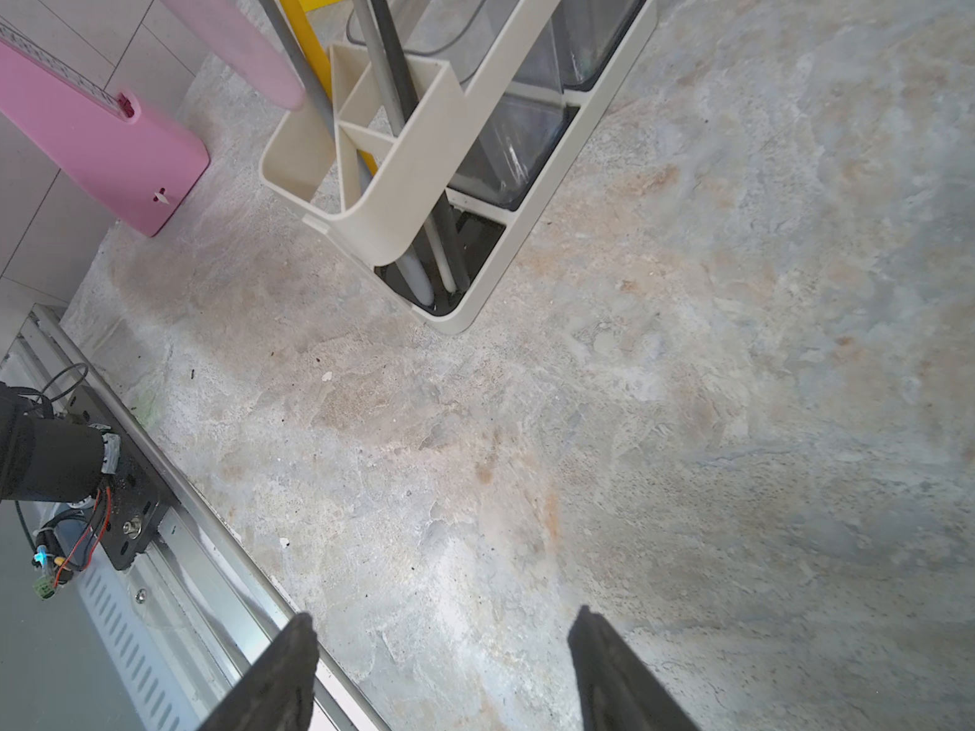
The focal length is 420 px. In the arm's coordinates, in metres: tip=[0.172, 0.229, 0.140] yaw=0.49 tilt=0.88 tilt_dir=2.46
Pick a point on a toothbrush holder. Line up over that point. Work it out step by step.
Toothbrush holder: at (416, 187)
Going straight down, the gripper lands at: (560, 584)
Offset right in the picture ~ -0.030 m
Offset up in the picture ~ 0.154 m
Picture right, in the arm's axes = (cos(yaw), sin(yaw)) = (cos(0.49), sin(0.49)) = (0.882, 0.471)
Picture up, in the arm's axes = (-sin(yaw), cos(yaw)) = (-0.471, 0.882)
Move = offset right * picture right + offset up * picture up = -0.030 * (0.882, 0.471) + 0.154 * (-0.471, 0.882) = (-0.099, 0.122) m
Target = tip + move = (0.172, 0.229) + (-0.099, 0.122) = (0.073, 0.351) m
Length of the move = sqrt((-0.099)**2 + 0.122**2) = 0.157 m
Lined up to begin with (within 0.02 m)? 0.157 >= 0.02, so no
